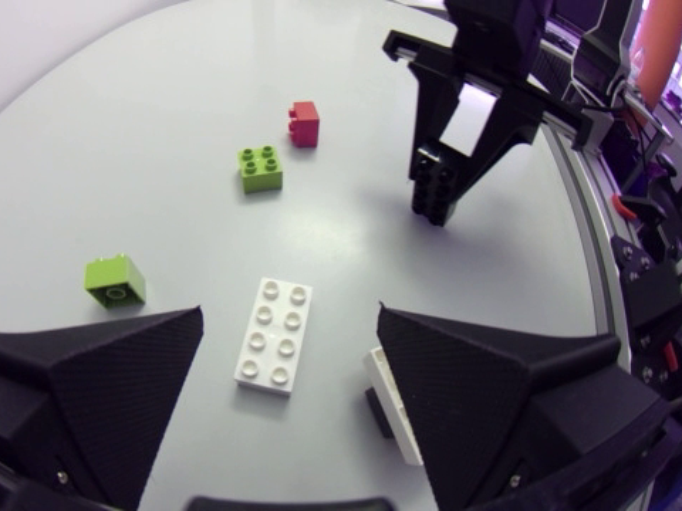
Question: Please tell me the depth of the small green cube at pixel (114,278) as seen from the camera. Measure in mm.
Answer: Approximately 154 mm.

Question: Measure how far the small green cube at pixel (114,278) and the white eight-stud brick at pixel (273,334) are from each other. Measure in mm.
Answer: Approximately 100 mm.

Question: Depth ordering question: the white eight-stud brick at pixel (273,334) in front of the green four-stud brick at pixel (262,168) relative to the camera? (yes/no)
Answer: Yes.

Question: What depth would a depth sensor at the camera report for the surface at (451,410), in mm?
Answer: Approximately 72 mm.

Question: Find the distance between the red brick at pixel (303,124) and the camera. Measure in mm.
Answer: Approximately 260 mm.

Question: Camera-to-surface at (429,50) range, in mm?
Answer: Approximately 183 mm.

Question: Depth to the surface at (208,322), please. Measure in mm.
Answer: Approximately 184 mm.

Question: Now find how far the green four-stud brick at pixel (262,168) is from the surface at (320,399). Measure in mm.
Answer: Approximately 169 mm.

